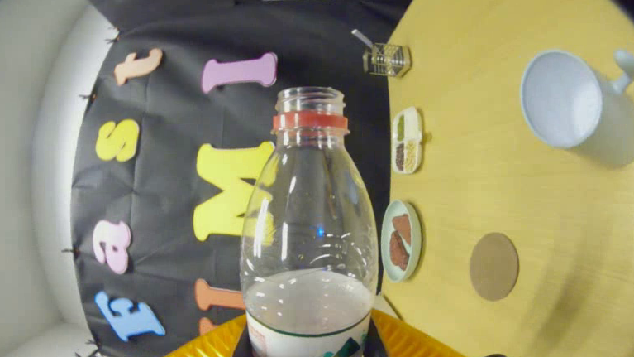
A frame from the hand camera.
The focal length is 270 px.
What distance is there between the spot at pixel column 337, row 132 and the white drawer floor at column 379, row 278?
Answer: not in the image
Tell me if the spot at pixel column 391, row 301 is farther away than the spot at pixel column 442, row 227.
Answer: yes
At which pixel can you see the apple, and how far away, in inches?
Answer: no apple in this image
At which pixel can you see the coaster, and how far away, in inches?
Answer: column 495, row 266, 10.8 inches
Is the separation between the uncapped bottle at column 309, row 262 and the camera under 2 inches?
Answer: no
